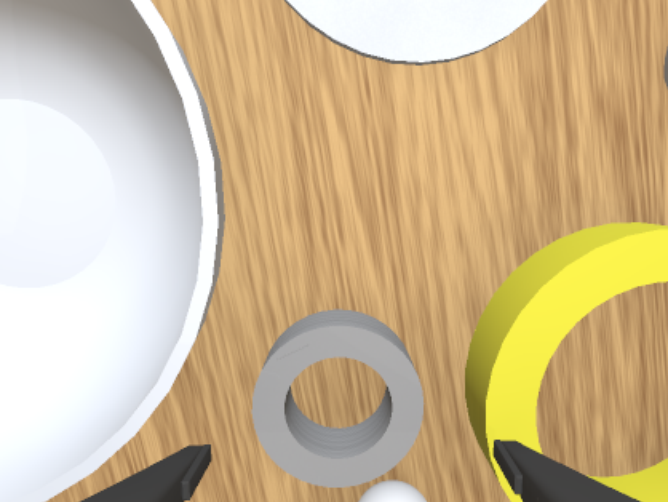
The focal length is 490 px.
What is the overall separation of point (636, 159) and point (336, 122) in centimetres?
9.7

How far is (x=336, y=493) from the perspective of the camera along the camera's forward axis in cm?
16.8

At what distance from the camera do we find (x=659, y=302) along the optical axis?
158 mm

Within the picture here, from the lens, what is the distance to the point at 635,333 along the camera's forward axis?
16.0cm

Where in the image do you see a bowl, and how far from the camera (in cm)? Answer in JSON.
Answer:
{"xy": [13, 203], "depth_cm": 15.3}

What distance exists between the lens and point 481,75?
0.150 m

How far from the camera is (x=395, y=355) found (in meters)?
0.142

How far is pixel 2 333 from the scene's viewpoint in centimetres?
15.4

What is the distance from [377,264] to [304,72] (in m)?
0.063

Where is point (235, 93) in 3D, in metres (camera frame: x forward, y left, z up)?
(0.152, 0.029, 0.047)

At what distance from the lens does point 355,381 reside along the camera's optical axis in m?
0.163

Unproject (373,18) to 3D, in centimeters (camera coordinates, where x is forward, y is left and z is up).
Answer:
(14.4, -1.2, 6.8)

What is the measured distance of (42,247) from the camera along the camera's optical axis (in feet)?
0.506
